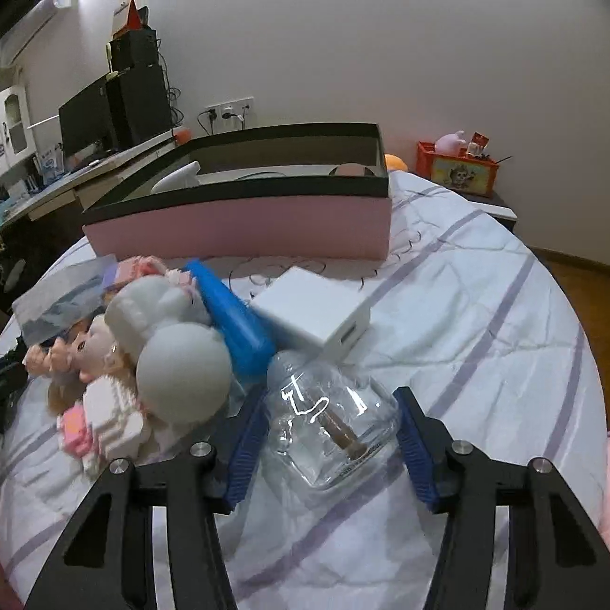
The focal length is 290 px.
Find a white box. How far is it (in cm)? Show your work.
Location: (316, 314)
Endpoints: (256, 296), (367, 329)
Size in pixels = sqrt((367 - 256)**2 + (329 - 296)**2) = 116 px
Actual size ~ 5.7 cm
Distance from the camera = focal length * actual size / size in pixels = 290 * 5.7 / 116 = 14.2 cm
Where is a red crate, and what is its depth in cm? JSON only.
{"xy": [461, 168], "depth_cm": 94.6}
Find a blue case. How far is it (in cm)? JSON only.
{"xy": [236, 318], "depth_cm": 12.1}
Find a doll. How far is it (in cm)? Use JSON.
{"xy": [95, 347], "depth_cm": 11.1}
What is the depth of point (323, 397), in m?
0.11
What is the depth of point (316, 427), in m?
0.10
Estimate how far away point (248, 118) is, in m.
1.04
